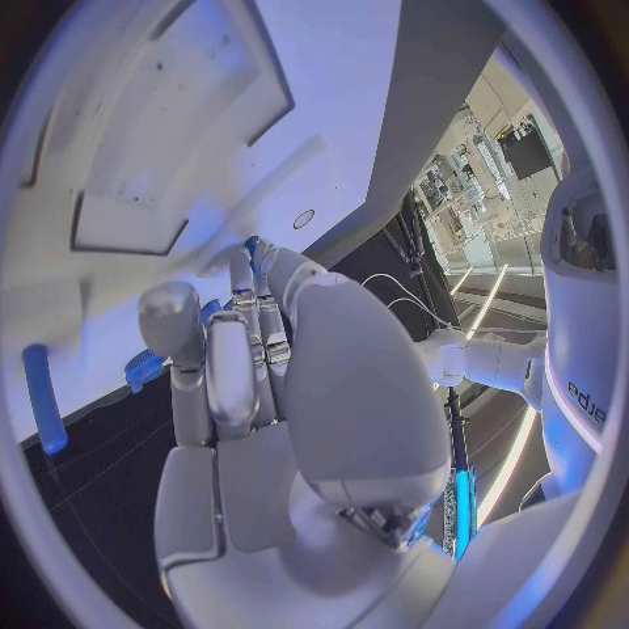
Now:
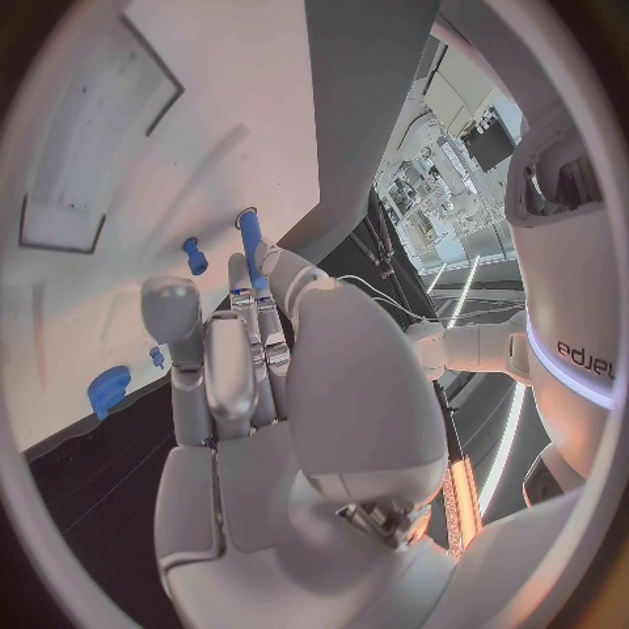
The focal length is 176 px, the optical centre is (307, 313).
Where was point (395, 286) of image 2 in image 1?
[422, 286]
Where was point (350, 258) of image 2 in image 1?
[381, 255]
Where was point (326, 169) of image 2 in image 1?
[378, 175]
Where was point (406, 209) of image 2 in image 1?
[437, 204]
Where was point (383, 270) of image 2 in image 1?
[411, 269]
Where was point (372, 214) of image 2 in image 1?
[406, 211]
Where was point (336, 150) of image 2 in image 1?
[389, 158]
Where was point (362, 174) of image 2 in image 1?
[405, 178]
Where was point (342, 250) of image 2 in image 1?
[373, 246]
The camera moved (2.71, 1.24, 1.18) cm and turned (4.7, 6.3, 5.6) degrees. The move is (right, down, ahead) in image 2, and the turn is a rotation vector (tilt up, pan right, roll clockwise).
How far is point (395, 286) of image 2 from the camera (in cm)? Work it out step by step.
Same point in image 1: (422, 286)
Lens distortion: too large to triangulate
Estimated depth ~ 61.7 cm
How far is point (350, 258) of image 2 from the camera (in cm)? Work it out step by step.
Same point in image 1: (381, 255)
Lens distortion: too large to triangulate
Estimated depth ~ 64.3 cm
